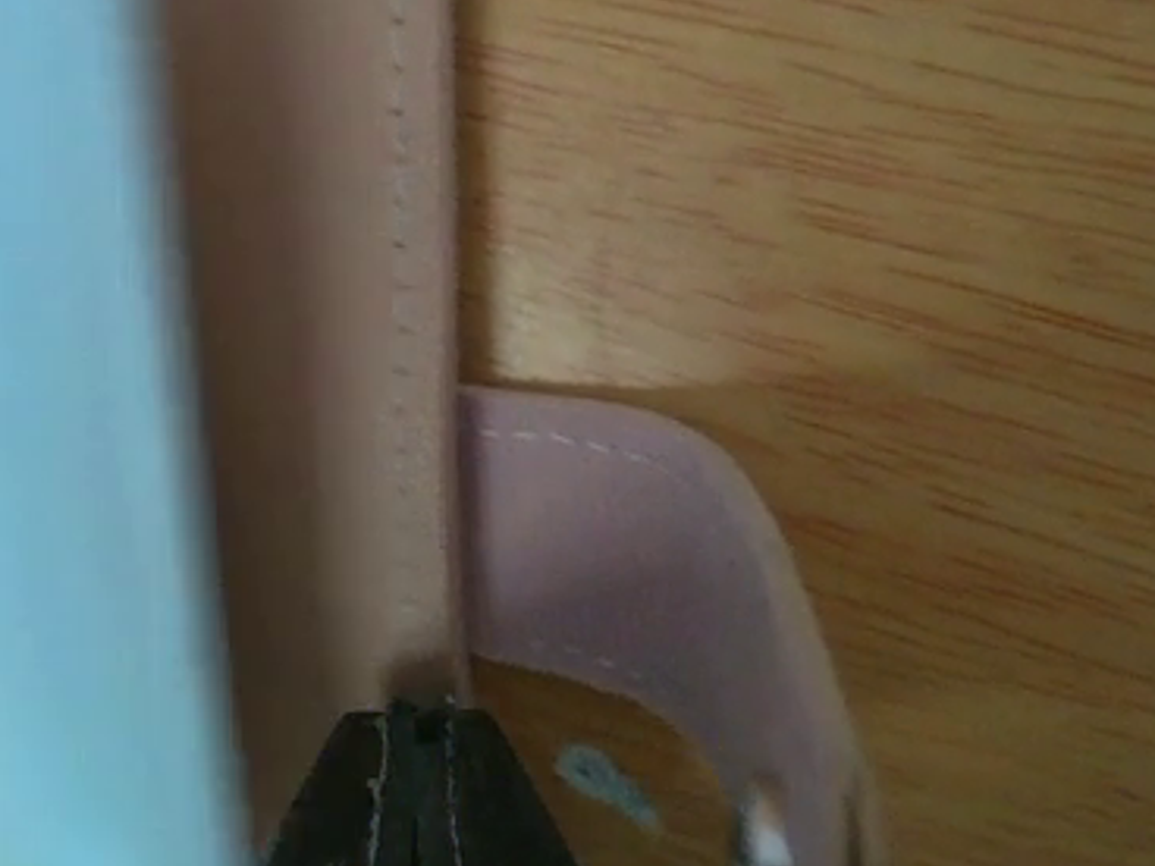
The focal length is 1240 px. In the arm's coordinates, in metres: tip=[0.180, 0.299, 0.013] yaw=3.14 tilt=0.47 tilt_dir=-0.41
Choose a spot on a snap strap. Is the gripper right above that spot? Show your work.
Snap strap: at (670, 600)
Going straight down, the gripper lands at: (442, 744)
Error right in the picture ~ 0.018 m
Error up in the picture ~ 0.017 m
Picture right, in the arm's axes = (cos(yaw), sin(yaw)) = (cos(3.14), sin(3.14)) = (-1.000, 0.002)
Picture up, in the arm's axes = (-sin(yaw), cos(yaw)) = (-0.002, -1.000)
Move = error right * picture right + error up * picture up = 0.018 * (-1.000, 0.002) + 0.017 * (-0.002, -1.000) = (-0.018, -0.017) m
New position = tip + move = (0.180, 0.299) + (-0.018, -0.017) = (0.162, 0.282) m
Distance to move = sqrt((-0.018)**2 + (-0.017)**2) = 0.025 m
Lined up (within 0.02 m)? 0.025 >= 0.02, so no
